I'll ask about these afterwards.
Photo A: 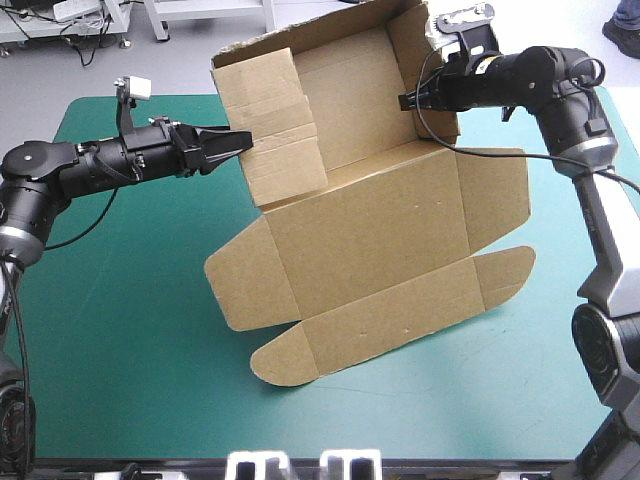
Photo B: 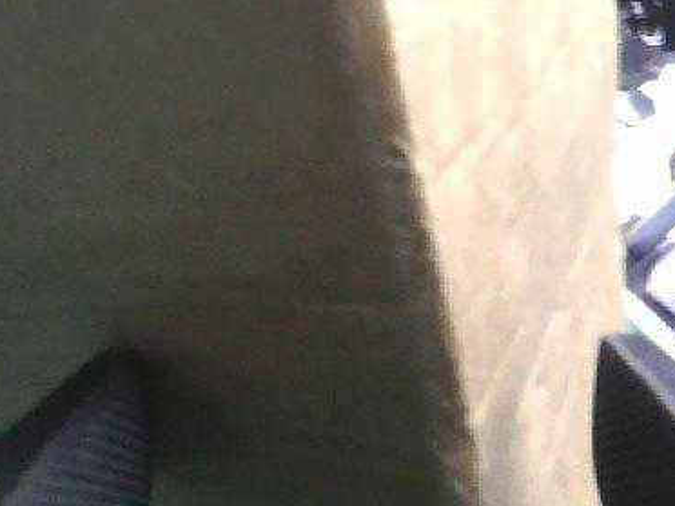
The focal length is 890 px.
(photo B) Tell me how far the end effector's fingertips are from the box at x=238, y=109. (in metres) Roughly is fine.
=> Measured from the fingertips, the box at x=238, y=109 is 0.05 meters away.
